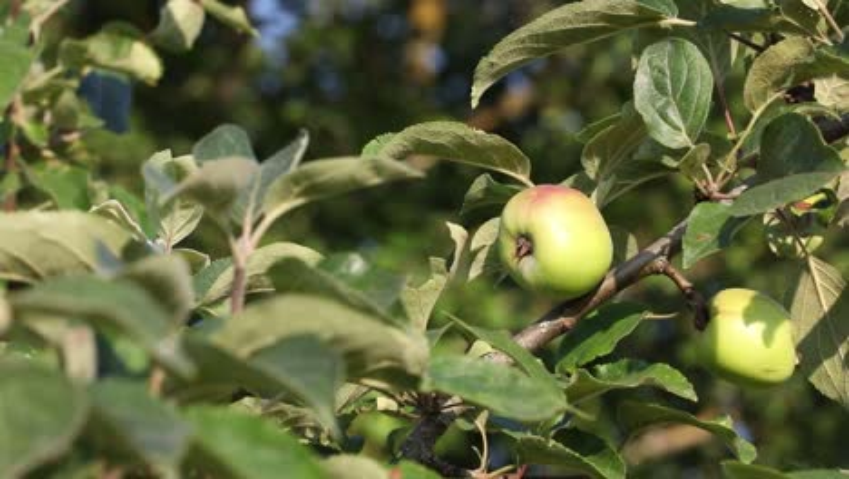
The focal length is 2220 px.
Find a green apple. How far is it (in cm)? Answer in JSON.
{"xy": [554, 242], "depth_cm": 111.9}
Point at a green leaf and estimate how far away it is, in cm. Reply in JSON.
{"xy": [329, 327], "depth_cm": 82.3}
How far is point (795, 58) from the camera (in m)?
1.142
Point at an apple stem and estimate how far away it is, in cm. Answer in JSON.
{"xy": [688, 293], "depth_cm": 113.7}
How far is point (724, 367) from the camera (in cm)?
114.1
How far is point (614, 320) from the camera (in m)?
1.152
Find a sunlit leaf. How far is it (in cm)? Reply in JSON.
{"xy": [459, 147], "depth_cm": 113.9}
